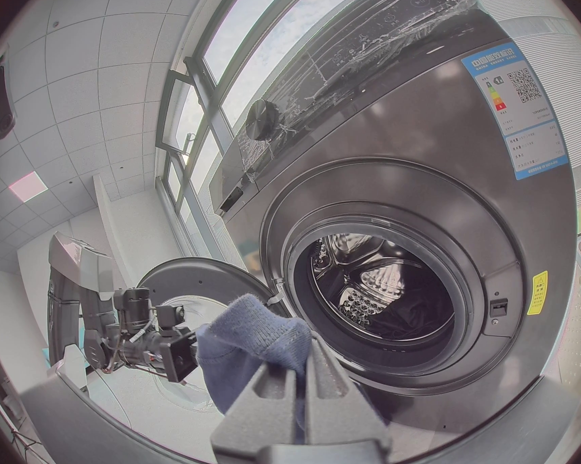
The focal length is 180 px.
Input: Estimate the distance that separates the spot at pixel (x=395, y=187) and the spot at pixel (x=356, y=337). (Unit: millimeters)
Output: Around 354 mm
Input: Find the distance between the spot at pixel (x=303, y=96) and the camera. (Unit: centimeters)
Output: Around 17.2 cm
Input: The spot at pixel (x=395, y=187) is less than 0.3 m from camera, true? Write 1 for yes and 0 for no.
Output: 1
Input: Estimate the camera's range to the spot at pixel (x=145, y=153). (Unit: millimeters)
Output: Around 2511 mm
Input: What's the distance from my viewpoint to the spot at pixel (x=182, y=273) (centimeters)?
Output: Around 35.0 cm
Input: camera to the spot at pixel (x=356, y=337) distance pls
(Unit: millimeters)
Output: Around 355 mm
